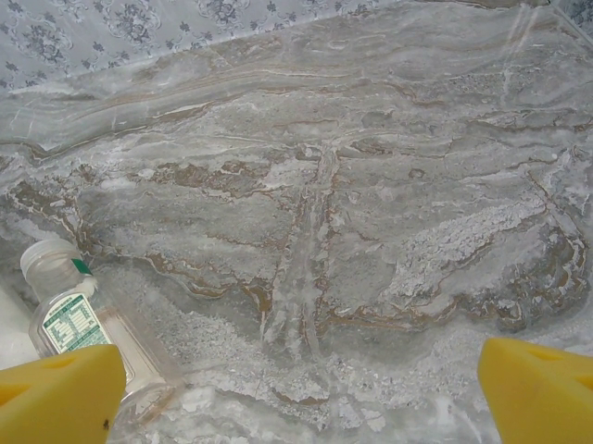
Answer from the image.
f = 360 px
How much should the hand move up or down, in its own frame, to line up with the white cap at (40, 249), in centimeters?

6.7cm down.

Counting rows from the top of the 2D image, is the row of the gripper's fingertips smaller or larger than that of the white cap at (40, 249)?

Larger.

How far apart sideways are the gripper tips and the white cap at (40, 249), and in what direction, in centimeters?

20.3cm to the left.

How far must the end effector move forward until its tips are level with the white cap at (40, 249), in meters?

~0.177m.

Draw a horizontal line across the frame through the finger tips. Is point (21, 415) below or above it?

Below.

